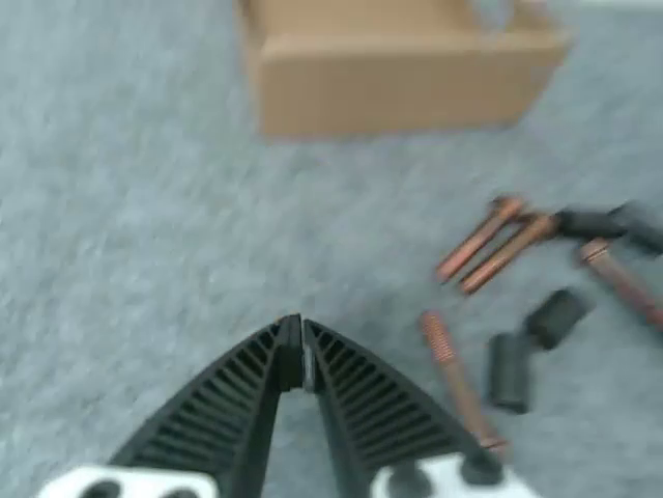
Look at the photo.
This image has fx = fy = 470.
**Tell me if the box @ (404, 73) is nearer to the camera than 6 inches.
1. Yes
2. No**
2

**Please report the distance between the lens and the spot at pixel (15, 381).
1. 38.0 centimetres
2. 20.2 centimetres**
2

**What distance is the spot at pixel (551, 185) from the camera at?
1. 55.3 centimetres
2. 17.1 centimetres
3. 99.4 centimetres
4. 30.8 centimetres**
4

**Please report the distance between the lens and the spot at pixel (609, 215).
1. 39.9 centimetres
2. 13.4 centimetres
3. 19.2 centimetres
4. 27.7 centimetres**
4

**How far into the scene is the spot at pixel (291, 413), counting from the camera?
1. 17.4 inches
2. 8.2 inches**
2

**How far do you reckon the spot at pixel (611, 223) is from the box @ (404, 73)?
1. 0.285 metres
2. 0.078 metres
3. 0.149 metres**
3

